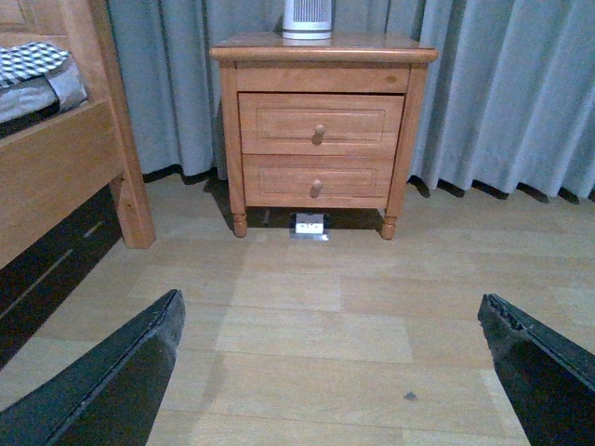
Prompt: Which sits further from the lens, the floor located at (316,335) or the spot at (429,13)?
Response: The spot at (429,13).

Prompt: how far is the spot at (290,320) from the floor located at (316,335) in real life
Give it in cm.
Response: About 7.0 centimeters.

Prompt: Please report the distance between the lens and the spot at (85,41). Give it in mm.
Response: About 719 millimeters.

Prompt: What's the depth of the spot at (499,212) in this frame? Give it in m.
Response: About 1.178 meters.

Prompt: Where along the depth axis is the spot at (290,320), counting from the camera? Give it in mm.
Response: About 795 millimeters.

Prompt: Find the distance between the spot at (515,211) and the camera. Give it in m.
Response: About 1.184 meters.

